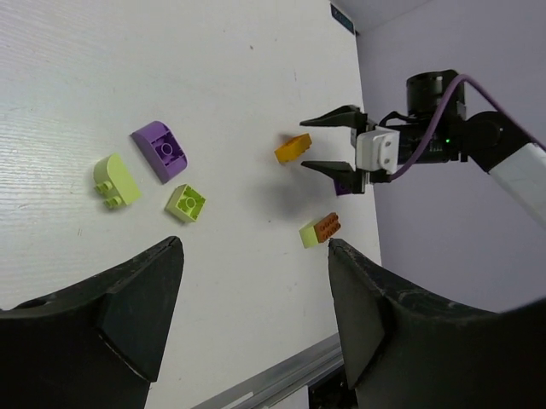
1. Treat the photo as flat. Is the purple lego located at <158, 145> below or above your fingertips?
Above.
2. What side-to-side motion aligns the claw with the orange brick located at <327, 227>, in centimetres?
10.6 cm to the right.
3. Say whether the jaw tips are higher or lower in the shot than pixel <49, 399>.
Higher.
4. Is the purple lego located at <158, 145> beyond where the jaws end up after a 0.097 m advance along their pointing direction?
Yes.
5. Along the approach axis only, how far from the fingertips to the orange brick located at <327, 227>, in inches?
10.0 in.
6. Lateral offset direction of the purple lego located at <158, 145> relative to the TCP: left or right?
Left.
